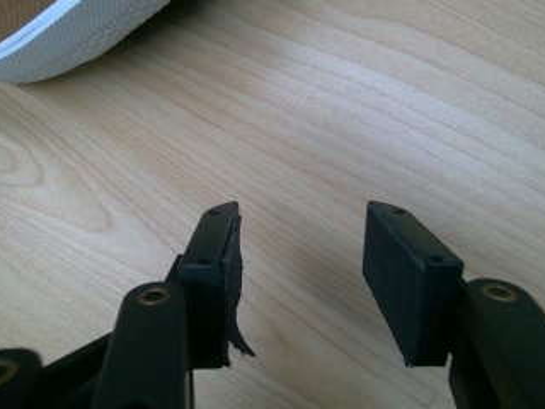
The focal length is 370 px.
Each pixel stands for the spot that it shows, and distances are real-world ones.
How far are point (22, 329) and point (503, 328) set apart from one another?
161 millimetres

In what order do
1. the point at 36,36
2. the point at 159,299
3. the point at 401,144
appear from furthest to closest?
the point at 401,144 → the point at 36,36 → the point at 159,299

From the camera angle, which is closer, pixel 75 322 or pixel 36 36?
pixel 36 36

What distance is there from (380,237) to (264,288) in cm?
6.0

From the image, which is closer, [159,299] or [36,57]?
[159,299]

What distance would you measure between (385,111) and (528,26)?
64 millimetres

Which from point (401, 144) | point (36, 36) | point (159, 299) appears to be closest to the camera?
point (159, 299)

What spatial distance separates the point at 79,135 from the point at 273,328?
0.360ft

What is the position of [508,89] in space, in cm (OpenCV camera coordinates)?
(8.8, -4.3, 13.8)

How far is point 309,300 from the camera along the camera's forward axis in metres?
0.134

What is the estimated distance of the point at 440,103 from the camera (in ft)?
0.457

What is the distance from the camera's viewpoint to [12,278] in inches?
5.75

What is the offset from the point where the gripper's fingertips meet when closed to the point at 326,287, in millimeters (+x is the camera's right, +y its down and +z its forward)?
(11, 23, 22)

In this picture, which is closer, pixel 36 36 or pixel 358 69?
pixel 36 36

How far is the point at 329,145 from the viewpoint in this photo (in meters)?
0.141

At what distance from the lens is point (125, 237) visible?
14.4 cm

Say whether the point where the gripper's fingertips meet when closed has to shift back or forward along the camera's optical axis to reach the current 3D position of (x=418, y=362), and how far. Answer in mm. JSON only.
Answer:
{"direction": "back", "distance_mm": 38}

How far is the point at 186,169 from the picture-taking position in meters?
0.145

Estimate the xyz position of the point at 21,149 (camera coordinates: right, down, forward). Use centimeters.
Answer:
(-10.5, -2.3, 15.3)

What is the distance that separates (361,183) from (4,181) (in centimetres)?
14.5

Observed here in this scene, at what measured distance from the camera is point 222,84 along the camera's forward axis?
149mm

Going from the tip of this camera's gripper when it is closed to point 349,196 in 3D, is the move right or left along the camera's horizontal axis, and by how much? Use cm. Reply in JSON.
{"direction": "right", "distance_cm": 2.0}

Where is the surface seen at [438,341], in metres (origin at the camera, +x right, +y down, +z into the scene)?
(0.033, 0.027, 0.073)

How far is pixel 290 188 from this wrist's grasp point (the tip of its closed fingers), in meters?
0.031

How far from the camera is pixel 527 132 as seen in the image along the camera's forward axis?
0.442ft

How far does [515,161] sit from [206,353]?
12.6 centimetres

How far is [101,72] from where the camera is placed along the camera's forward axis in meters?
0.155
